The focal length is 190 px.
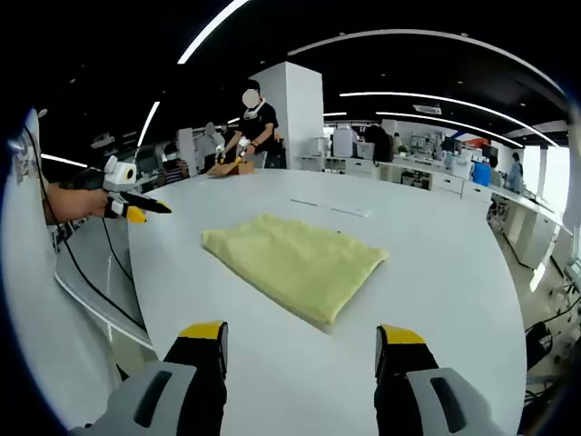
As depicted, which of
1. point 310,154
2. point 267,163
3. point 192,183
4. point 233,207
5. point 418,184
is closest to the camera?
point 233,207

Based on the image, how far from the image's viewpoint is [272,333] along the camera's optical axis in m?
0.211

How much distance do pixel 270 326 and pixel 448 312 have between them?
0.840 ft

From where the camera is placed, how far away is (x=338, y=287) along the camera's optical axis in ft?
0.888

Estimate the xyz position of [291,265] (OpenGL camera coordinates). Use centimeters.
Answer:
(-0.9, -5.7, -33.4)

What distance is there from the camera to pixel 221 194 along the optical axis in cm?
85.0

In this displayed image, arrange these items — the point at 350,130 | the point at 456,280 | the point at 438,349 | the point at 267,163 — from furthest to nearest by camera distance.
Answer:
the point at 350,130, the point at 267,163, the point at 456,280, the point at 438,349

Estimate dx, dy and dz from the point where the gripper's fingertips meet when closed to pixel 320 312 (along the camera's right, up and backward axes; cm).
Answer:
(2.0, -4.9, -10.8)

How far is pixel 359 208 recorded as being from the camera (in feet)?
1.971

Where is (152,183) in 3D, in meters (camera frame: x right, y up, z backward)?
(-4.036, 1.369, -4.111)

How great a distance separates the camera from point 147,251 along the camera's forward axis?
41.0 centimetres

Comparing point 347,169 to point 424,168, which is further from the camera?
point 347,169

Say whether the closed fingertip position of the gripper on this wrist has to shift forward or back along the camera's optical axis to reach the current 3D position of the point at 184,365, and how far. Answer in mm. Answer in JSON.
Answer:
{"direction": "back", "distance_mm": 73}

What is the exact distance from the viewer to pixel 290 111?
2821mm

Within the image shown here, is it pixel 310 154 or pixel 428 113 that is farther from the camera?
pixel 428 113

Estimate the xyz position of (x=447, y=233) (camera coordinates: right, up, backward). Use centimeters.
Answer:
(41.3, -0.2, -41.2)

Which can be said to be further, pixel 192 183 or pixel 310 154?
pixel 310 154

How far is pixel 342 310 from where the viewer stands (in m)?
0.243

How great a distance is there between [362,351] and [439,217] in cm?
55.6

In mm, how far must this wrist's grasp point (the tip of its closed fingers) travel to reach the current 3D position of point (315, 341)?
102

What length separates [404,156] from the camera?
408.4cm

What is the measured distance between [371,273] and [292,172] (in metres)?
1.132

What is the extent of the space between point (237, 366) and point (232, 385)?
2.5 centimetres

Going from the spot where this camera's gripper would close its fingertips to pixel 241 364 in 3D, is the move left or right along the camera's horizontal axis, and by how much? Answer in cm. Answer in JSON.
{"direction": "left", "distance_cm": 7.2}

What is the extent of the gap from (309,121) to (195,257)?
3526 millimetres

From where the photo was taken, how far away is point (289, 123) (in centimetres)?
287.2

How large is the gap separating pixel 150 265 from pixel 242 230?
0.253 meters
